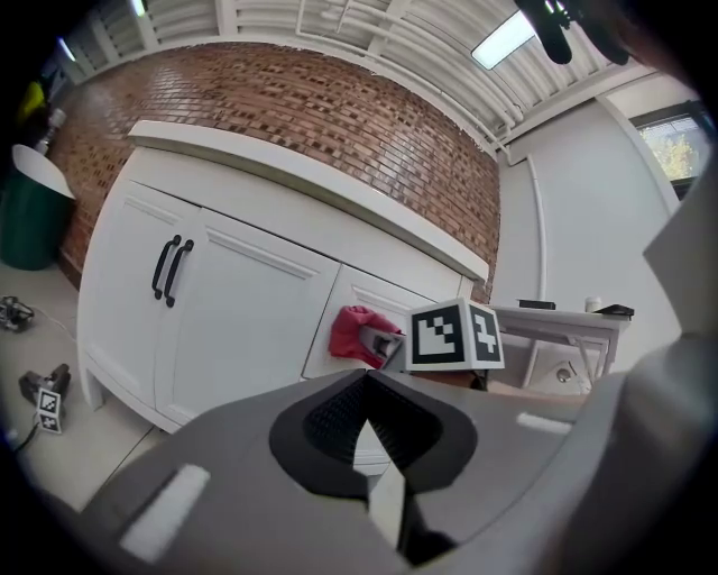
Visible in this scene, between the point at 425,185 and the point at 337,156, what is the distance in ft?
1.992

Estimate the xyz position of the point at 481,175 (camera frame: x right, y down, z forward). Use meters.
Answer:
(1.167, -1.064, 1.252)

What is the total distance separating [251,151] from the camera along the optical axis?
226 mm

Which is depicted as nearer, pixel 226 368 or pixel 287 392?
pixel 287 392

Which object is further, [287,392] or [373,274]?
[373,274]

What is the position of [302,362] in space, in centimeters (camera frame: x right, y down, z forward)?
(-11.1, 14.6, 30.0)

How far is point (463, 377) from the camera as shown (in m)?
0.133

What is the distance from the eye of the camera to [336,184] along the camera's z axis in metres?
0.275

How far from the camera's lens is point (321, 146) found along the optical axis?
0.784 m

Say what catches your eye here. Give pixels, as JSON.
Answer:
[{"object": "ceiling strip light", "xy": [502, 39]}]

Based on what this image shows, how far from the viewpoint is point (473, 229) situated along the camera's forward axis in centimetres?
116.8

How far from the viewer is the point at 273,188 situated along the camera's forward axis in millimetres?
282

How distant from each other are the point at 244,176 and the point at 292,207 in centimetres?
12.6

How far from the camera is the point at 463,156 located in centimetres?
117.6

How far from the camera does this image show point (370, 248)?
33.8 centimetres

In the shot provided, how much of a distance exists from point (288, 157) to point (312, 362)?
1.262 ft

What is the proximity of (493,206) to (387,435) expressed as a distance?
1929mm

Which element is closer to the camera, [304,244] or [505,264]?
[304,244]
